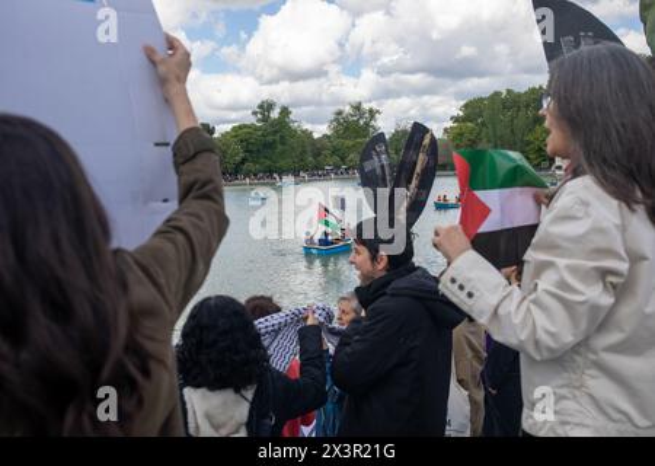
Can you measure the green jacket located at (175, 274) to the patterned scarf located at (288, 332)? Spell it out. one hundred sixty-one centimetres
